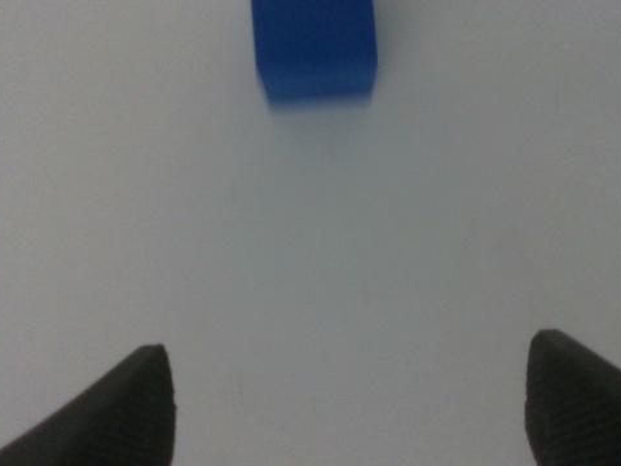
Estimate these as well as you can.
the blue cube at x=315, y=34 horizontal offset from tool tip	Left: 1.3 cm.
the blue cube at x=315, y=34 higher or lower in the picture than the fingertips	Higher.
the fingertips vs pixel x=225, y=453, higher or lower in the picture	Higher.
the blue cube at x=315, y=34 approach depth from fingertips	15.8 cm.
